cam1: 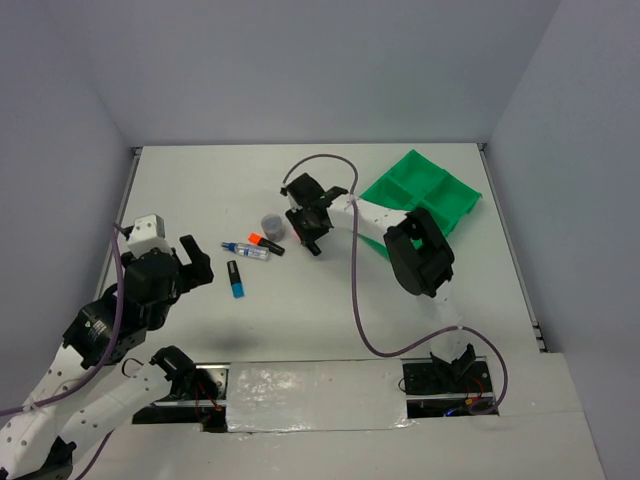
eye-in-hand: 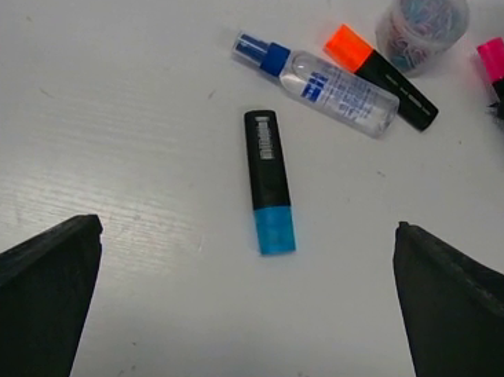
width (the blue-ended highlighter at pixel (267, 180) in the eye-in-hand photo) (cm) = 2.5
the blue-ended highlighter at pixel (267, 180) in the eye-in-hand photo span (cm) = 10.3
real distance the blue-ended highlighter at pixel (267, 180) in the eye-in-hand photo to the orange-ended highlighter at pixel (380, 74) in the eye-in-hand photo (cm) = 12.5
